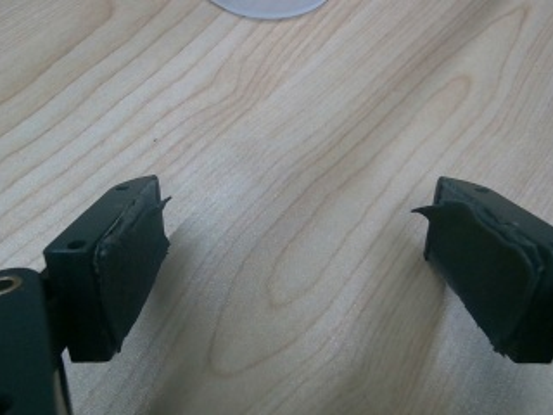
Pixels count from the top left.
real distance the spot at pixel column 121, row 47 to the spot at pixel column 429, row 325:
14 cm
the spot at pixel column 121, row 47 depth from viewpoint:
14 cm
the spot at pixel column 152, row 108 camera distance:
12 cm
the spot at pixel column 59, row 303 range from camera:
6 cm
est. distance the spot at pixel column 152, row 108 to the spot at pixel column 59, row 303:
8 cm
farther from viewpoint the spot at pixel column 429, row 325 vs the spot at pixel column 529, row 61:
the spot at pixel column 529, row 61
